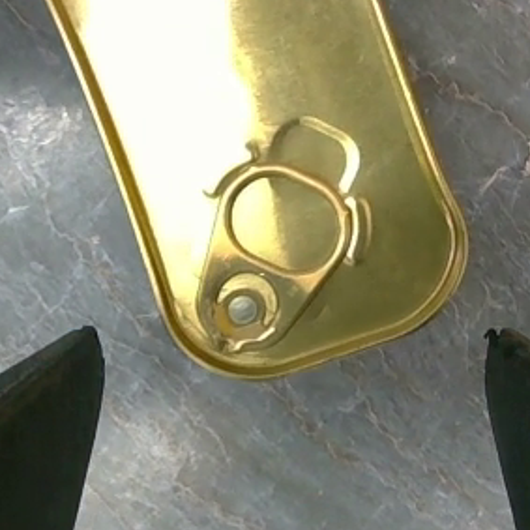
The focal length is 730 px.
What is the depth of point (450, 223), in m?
0.127
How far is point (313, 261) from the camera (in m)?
0.129
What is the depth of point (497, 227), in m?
0.177
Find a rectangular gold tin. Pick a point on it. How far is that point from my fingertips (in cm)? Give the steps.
Where the fingertips would meet: at (290, 353), depth ≈ 14.9 cm
Rectangular gold tin: at (235, 100), depth ≈ 12.5 cm
Forward = object depth − fingertip depth = 12.5 − 14.9 = -2.4 cm
Right of the fingertips ≈ -0.9 cm
Down from the fingertips ≈ -4.6 cm
Total distance = √(forward² + right² + down²) = √((-2.4)² + (-0.9)² + (-4.6)²) = 5.3 cm
